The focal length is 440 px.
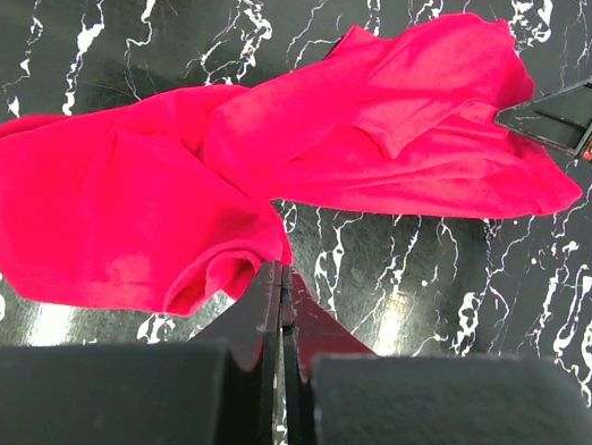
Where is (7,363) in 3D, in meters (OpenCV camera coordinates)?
(-0.022, 0.011, 0.032)

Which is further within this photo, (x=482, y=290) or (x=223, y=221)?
(x=482, y=290)

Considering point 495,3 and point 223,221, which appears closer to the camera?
point 223,221

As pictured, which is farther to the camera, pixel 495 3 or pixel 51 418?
pixel 495 3

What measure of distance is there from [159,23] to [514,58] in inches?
13.11

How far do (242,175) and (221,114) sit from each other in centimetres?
5.1

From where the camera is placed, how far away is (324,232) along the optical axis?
0.414 metres

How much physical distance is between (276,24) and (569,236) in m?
0.390

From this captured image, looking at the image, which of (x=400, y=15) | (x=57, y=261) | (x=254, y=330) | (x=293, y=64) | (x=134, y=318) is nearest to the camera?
(x=254, y=330)

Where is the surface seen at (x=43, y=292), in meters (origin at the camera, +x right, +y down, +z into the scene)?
(-0.190, 0.053, 0.328)

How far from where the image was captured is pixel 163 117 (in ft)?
1.130

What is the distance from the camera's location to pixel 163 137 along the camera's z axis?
1.122 ft

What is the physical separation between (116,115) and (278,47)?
156 mm

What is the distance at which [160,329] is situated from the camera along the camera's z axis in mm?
374

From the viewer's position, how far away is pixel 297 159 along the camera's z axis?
1.234 ft

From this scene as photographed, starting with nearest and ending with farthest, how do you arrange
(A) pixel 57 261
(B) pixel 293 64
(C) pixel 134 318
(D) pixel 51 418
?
(D) pixel 51 418 → (A) pixel 57 261 → (C) pixel 134 318 → (B) pixel 293 64

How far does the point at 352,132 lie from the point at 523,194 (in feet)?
0.636

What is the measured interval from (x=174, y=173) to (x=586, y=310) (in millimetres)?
475

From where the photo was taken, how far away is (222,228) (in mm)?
358

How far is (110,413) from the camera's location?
1.20 inches

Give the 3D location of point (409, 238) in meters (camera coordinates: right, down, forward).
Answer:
(0.112, 0.016, 0.439)

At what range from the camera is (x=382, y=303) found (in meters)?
0.432

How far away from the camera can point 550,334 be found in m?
0.490
